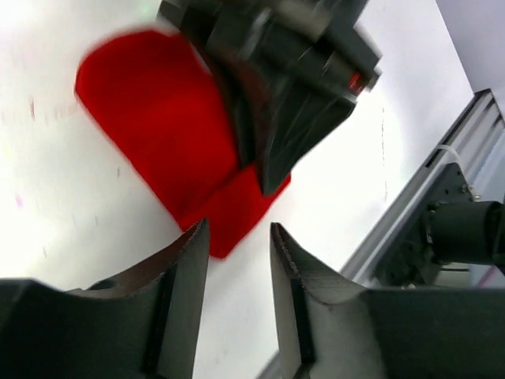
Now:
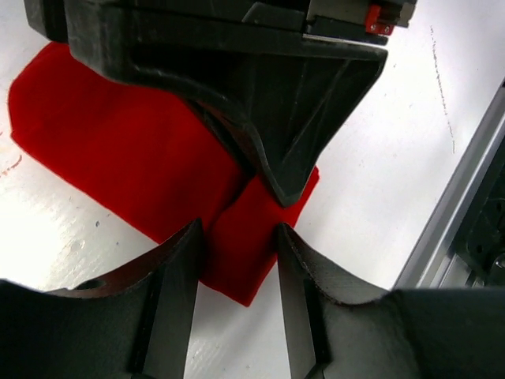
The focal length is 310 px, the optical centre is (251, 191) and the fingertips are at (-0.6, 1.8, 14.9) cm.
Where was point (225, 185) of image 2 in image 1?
[222, 170]
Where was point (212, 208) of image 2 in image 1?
[209, 184]
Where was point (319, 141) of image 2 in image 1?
[299, 153]
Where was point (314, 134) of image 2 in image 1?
[298, 146]
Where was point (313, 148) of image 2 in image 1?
[294, 157]
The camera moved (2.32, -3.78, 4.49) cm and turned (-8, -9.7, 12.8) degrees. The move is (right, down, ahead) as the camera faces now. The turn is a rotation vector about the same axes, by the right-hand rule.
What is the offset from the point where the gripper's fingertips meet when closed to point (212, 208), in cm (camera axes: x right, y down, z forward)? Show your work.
Match in image 1: (209, 184)
Lens distortion: small
Without the rotation = (209, 184) rotated by (8, 9.7, -12.8) degrees = (256, 144)
Parallax in y = 144 − 208 = -64 px
Pixels from centre = 144 − 191 = -47 px
Depth = (focal length × move down − pixels from centre × move ahead) / parallax = (310 × (-3.78) − (-47) × 4.49) / (-64) = (-1171.8 − (-211.03)) / (-64) = -960.77 / (-64) = 15.0 cm
Right of the camera = (x − centre x) × depth / focal length = (212 − 251) × 15.0 / 310 = -1.9 cm
Down from the camera = (y − centre y) × depth / focal length = (208 − 191) × 15.0 / 310 = 0.8 cm
Offset = (right, down, depth) − fingertips = (-1.9, 0.8, 15.0) − (-0.6, 1.8, 14.9) = (-1.3, -1.0, 0.1) cm
Between the fingers? maybe
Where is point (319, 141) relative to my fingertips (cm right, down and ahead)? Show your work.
Match in image 1: (299, 153)
Lens distortion: small
Without the rotation = (299, 153) rotated by (8, 9.7, -12.8) degrees = (341, 89)
Parallax in y = 89 − 141 = -52 px
Pixels from centre = 89 − 191 = -102 px
Depth = (focal length × move down − pixels from centre × move ahead) / parallax = (310 × (-3.78) − (-102) × 4.49) / (-52) = (-1171.8 − (-457.98)) / (-52) = -713.82 / (-52) = 13.7 cm
Right of the camera = (x − centre x) × depth / focal length = (319 − 251) × 13.7 / 310 = 3.0 cm
Down from the camera = (y − centre y) × depth / focal length = (141 − 191) × 13.7 / 310 = -2.2 cm
Offset = (right, down, depth) − fingertips = (3.0, -2.2, 13.7) − (-0.6, 1.8, 14.9) = (3.6, -4.0, -1.2) cm
Between the fingers? no
